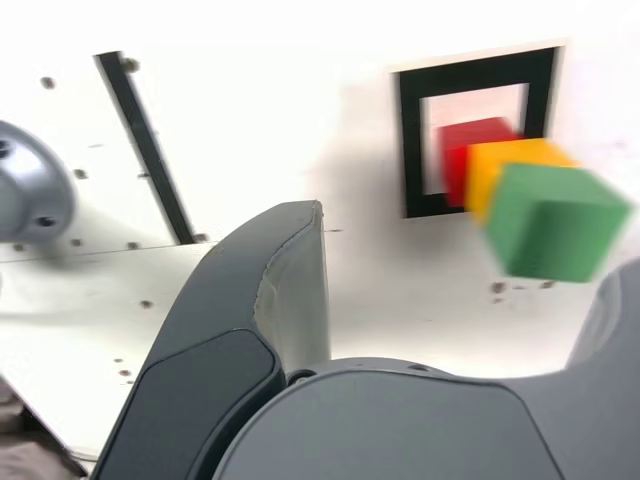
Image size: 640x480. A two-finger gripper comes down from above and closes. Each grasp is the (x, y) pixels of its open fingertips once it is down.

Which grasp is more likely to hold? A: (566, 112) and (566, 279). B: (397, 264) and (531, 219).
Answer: A

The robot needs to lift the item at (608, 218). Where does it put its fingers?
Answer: [[465, 252], [617, 155]]

